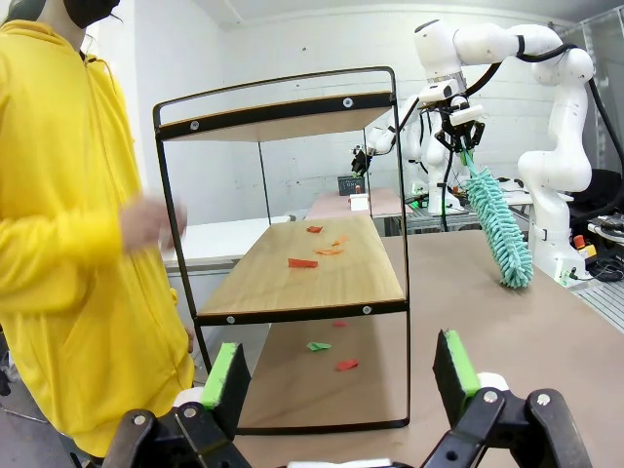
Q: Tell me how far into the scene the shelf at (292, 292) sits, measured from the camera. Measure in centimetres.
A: ~34.8cm
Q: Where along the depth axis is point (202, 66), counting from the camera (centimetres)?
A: ~271.6cm
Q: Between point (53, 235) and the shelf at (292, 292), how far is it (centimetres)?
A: ~28.8cm
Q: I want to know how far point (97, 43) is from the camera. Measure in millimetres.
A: ~1353mm
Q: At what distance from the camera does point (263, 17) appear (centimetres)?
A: ~324.3cm
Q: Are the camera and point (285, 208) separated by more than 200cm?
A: Yes
